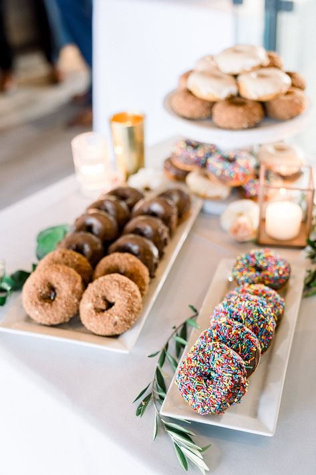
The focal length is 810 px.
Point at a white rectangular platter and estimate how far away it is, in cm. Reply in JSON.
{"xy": [265, 374], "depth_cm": 97.8}
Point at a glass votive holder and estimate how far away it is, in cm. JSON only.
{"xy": [93, 164], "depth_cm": 138.5}
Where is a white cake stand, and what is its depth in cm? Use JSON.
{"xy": [237, 136], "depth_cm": 118.6}
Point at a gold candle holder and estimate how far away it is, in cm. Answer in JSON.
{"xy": [128, 141], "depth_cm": 137.4}
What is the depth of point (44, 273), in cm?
105.3
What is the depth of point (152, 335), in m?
1.060
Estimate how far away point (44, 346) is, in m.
1.049
